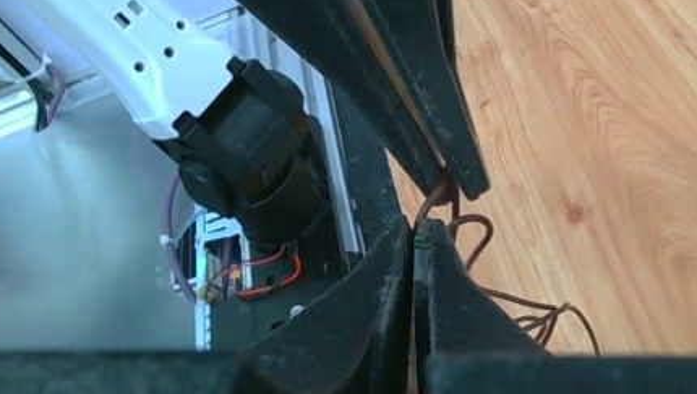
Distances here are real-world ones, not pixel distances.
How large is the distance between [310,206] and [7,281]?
0.29 meters

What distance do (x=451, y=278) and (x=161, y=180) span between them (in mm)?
565

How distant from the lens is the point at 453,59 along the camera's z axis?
13.3 centimetres

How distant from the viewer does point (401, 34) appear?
125 millimetres

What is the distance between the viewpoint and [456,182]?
0.492ft

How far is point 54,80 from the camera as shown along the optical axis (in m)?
0.78

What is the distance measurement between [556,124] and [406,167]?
0.40 metres

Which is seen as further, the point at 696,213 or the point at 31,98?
the point at 31,98

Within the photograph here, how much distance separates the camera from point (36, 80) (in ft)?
2.54

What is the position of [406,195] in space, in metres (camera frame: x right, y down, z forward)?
(0.046, -0.002, 0.536)

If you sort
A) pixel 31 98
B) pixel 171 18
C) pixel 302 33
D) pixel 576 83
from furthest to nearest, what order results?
pixel 31 98 → pixel 576 83 → pixel 171 18 → pixel 302 33

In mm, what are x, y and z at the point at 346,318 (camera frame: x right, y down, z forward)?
(0, 15, 91)

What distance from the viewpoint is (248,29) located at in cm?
72.5

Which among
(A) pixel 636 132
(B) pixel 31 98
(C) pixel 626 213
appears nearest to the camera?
(C) pixel 626 213

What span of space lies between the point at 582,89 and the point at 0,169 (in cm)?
57.0

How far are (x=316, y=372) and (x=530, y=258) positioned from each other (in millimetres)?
407

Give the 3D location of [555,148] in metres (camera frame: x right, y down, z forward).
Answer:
(0.154, -0.036, 0.501)

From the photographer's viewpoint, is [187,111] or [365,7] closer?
[365,7]

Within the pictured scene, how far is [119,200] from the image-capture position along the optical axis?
2.128 feet

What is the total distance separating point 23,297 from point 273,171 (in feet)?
0.93

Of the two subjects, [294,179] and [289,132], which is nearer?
[289,132]

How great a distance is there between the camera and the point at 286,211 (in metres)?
0.50

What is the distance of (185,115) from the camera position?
0.42 m
